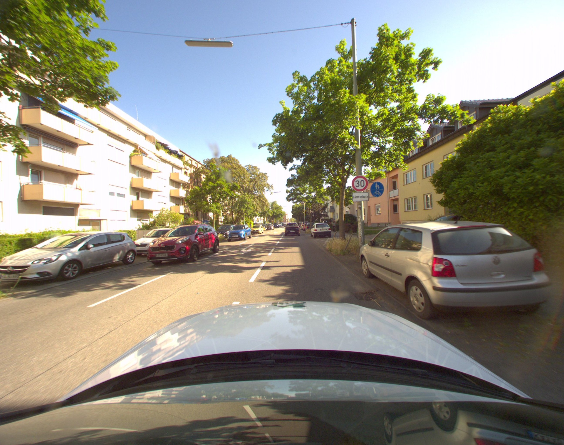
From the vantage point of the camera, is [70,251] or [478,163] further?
[70,251]

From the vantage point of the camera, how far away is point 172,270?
7.20m

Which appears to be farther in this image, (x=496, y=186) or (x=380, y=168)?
(x=380, y=168)

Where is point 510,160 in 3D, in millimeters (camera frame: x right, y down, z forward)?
(5769, -1550, 5427)

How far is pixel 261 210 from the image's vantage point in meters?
53.1

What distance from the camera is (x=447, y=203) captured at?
869 cm

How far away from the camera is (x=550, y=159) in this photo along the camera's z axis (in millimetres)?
4859

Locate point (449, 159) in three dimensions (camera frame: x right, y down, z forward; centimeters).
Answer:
(615, -231, 792)

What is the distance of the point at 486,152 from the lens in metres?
6.79

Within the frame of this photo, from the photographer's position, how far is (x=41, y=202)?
16.5 metres

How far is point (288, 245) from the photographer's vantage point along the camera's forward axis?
1402cm

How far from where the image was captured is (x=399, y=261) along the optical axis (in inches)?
150

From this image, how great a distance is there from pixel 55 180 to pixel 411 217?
33932 millimetres

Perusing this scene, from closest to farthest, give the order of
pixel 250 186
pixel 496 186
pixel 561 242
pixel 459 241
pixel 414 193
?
pixel 459 241, pixel 561 242, pixel 496 186, pixel 414 193, pixel 250 186

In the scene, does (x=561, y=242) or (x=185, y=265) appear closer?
(x=561, y=242)

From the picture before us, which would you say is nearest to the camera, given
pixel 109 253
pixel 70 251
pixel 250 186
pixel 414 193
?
pixel 70 251

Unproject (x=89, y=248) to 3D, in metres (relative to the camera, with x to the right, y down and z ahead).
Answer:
(-6.93, 0.95, 7.45)

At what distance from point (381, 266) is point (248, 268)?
4213mm

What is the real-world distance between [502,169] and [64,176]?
28.0m

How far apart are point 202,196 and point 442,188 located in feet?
57.1

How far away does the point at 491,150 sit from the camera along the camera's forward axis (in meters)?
6.78

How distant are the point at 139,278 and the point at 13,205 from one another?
17133mm

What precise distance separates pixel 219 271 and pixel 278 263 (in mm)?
2161
